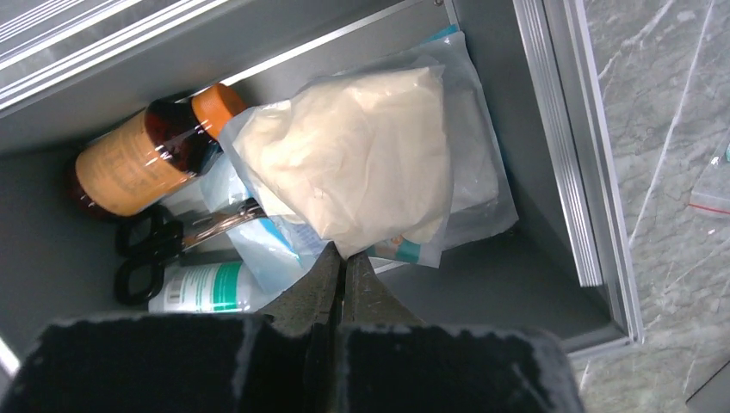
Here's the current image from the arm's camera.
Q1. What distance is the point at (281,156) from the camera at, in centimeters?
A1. 13.0 centimeters

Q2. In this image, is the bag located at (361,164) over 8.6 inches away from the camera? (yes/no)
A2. no

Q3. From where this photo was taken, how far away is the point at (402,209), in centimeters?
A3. 13.5 centimeters

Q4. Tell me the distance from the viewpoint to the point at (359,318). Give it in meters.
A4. 0.076 meters

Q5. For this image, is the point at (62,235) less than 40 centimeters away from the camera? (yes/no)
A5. yes

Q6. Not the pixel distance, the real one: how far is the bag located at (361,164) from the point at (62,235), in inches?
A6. 7.0 inches

